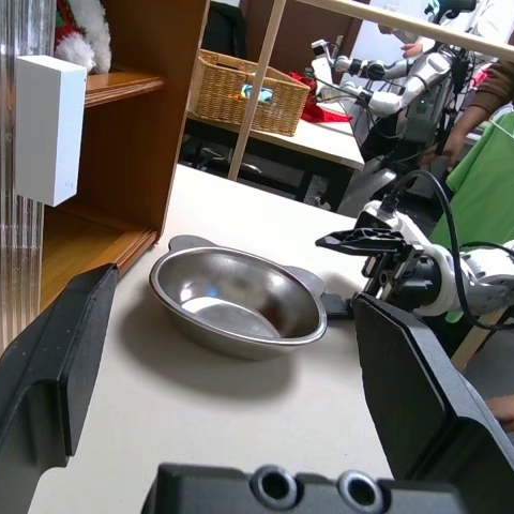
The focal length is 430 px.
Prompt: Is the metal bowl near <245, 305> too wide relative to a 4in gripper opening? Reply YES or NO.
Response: YES.

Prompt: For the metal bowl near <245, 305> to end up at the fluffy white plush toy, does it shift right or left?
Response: left

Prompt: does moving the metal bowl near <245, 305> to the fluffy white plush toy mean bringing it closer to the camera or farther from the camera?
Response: closer

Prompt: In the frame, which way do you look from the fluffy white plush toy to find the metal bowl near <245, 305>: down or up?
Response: down

